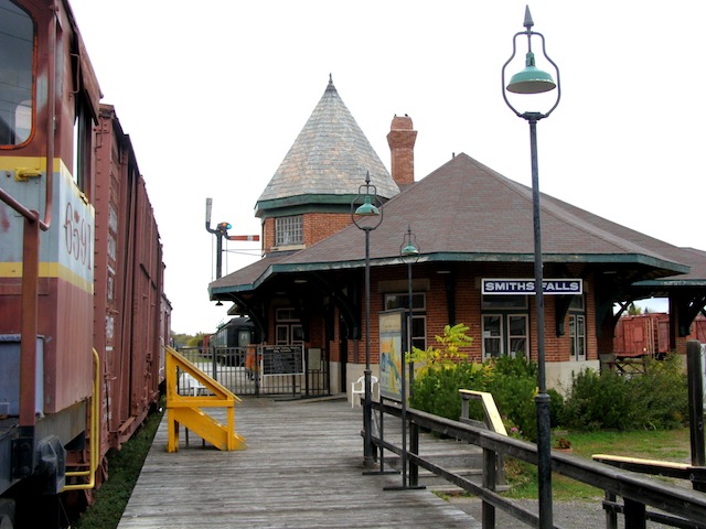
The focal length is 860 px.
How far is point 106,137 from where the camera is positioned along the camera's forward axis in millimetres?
8227

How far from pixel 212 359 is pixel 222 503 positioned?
14.4 metres

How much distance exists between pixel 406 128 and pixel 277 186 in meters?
6.50

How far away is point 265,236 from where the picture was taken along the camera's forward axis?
98.1 ft

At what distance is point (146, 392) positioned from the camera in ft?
47.2

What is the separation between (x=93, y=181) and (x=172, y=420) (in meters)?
6.60

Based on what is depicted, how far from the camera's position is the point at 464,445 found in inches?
496

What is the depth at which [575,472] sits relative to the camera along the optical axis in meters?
5.75

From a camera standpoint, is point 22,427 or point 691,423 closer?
point 22,427

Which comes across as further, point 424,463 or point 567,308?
point 567,308

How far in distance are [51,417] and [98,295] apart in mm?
2977

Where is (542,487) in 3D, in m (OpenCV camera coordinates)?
(1.28, 1.51, 5.82)

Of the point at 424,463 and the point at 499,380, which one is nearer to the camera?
the point at 424,463

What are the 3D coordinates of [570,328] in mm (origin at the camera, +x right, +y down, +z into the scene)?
(5415, 1604, 21359)

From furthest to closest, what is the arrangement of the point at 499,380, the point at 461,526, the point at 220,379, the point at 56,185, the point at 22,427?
the point at 220,379 → the point at 499,380 → the point at 461,526 → the point at 56,185 → the point at 22,427

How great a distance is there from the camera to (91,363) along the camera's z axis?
6.50 m

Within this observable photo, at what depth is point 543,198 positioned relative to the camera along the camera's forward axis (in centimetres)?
2605

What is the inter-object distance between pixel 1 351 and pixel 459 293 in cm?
1637

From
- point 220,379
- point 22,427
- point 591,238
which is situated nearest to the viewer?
point 22,427

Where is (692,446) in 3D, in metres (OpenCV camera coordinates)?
(3.41, 1.83, 8.63)

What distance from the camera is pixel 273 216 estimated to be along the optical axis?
2927 centimetres

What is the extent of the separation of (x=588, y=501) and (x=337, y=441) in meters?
4.20

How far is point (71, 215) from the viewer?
18.1 ft
